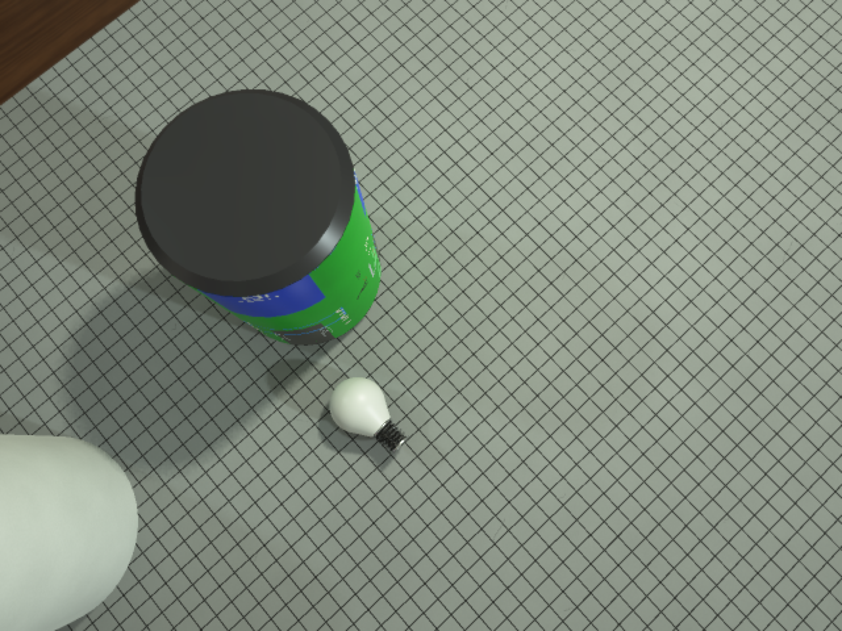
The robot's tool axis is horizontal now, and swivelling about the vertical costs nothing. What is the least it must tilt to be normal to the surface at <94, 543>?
0 degrees

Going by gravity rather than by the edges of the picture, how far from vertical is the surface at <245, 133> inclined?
90 degrees

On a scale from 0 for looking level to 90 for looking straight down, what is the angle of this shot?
78 degrees

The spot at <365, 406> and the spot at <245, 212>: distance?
10.8 centimeters

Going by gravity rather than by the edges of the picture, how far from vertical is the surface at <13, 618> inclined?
0 degrees

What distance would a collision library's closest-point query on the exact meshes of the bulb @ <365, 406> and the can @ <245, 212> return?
2.2 centimeters

